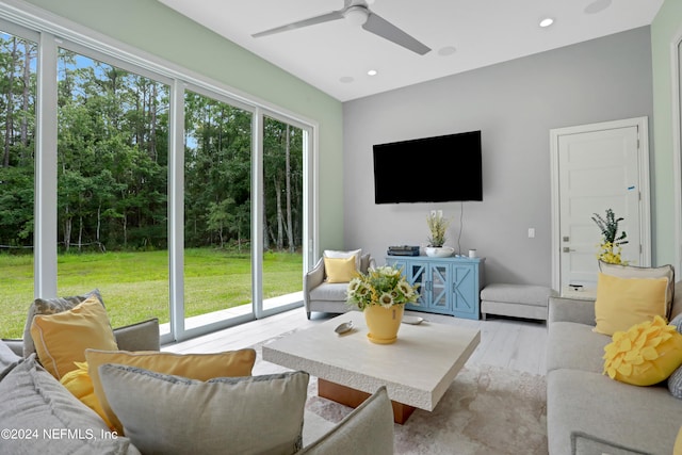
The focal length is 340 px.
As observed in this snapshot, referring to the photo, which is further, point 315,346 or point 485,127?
point 485,127

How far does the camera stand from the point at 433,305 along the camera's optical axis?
14.4 feet

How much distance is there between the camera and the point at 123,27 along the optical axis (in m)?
2.84

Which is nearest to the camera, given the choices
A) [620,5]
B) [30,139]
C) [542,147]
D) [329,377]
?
[329,377]

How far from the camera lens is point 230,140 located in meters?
3.98

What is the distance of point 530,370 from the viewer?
2602mm

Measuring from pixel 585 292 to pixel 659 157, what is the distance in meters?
1.77

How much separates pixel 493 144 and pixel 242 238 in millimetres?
3452

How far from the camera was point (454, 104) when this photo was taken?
4.70 meters

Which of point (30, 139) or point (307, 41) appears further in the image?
point (307, 41)

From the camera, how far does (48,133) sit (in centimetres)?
250

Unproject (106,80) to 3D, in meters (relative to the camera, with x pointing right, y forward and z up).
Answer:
(-2.02, 2.90, 1.26)

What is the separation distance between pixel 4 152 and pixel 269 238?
255 centimetres

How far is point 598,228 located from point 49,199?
17.3 ft

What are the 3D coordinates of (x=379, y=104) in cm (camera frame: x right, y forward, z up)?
(61, 529, 192)

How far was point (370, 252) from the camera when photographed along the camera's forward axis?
212 inches

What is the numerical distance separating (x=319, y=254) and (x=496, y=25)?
11.6ft

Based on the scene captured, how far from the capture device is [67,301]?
5.51 feet

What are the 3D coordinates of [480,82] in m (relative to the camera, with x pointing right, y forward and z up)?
(1.86, 4.50, 1.93)

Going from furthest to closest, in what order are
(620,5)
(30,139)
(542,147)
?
(542,147) → (620,5) → (30,139)

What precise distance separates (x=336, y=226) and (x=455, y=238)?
6.06 ft

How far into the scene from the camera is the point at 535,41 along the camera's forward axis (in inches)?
150

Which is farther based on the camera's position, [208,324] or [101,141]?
[208,324]
